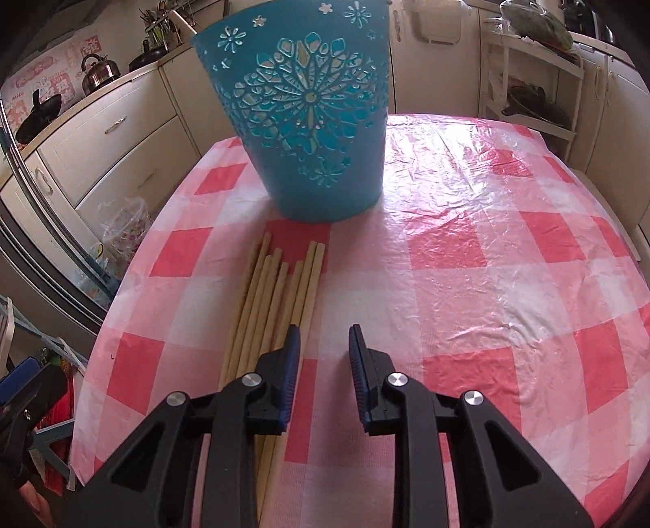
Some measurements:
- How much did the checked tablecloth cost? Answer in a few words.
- Can't tell from the photo
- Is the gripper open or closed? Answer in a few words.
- It is open
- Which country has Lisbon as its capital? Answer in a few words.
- Portugal
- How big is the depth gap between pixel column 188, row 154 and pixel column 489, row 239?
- 101.9 centimetres
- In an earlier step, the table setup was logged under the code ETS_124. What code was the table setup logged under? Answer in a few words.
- ETS_124
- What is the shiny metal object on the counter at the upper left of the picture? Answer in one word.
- Kettle
